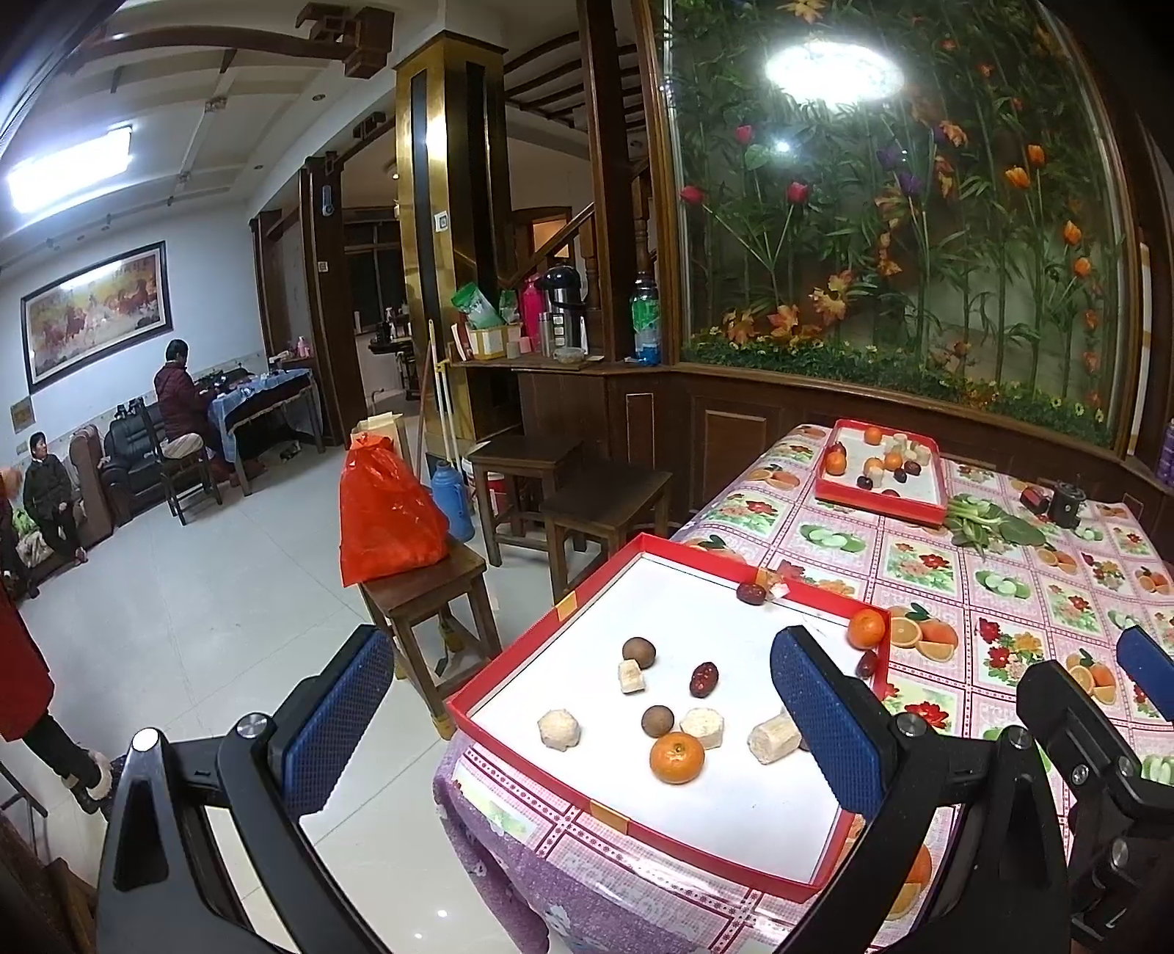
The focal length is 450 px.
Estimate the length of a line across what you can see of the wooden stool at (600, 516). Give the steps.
Real size ≈ 44.7 cm
Opposite edges: (548, 549), (670, 474)
Size in the image = √((670 - 548)² + (549 - 474)²) = 143 px
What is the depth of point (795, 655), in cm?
9.3
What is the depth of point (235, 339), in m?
3.464
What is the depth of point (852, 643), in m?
0.318
